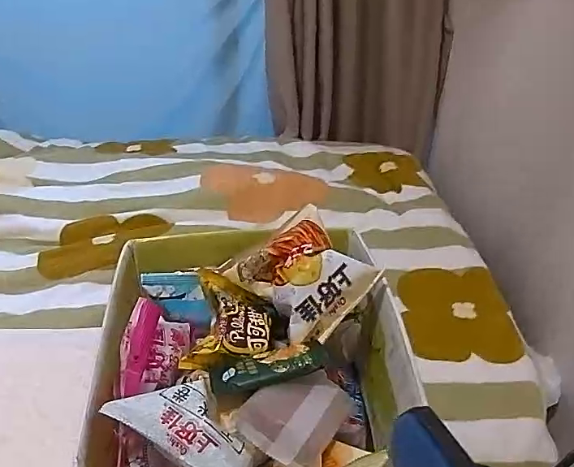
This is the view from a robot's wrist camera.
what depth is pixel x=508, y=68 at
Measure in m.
Pixel x=508, y=68 sits about 1.113 metres away.
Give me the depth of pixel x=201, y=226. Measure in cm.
Somewhere near 108.0 centimetres.
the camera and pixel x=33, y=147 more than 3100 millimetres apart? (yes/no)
no
